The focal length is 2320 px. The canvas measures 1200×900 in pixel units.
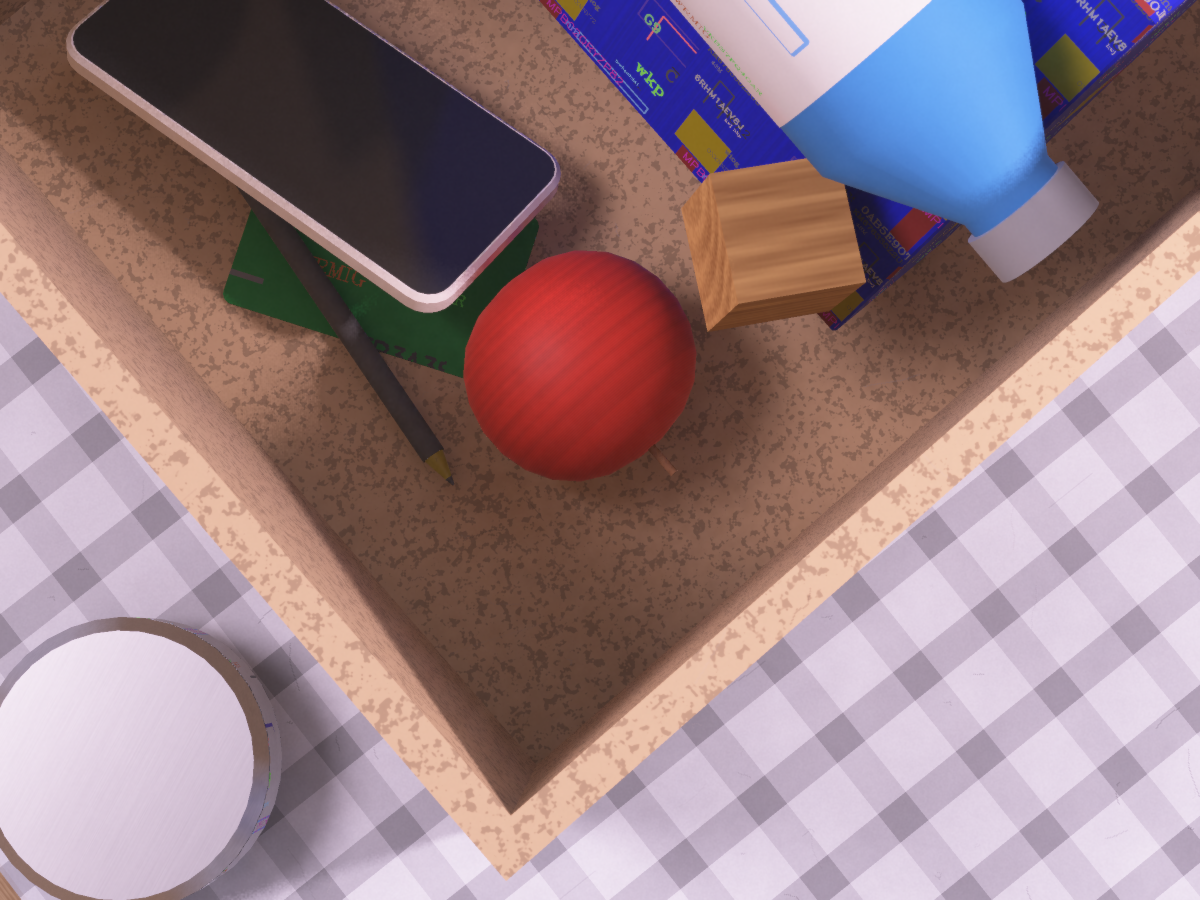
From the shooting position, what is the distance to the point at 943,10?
0.531 m

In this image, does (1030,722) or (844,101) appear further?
(1030,722)

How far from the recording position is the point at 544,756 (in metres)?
0.699

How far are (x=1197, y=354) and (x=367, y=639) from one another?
32.2 centimetres

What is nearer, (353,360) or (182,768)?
(182,768)

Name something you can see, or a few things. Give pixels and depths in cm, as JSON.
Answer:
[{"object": "pen", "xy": [353, 337], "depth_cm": 70.2}, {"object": "phone", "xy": [326, 132], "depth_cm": 68.3}]

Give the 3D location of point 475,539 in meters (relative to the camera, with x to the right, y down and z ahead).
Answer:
(-0.038, 0.027, 0.705)

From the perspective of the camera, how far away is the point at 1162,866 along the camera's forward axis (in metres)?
0.700

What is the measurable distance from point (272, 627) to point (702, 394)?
149 millimetres

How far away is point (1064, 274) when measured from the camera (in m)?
0.712

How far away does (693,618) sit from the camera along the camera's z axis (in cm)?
70.3

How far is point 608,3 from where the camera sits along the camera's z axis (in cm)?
67.0

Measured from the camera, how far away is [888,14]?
529mm

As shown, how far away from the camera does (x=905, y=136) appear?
0.537m

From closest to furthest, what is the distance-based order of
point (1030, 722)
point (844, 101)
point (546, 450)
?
point (844, 101)
point (546, 450)
point (1030, 722)

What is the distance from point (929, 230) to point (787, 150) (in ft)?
0.161

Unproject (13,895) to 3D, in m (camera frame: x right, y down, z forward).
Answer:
(-0.382, 0.290, 1.510)

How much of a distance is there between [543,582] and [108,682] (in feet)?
0.434
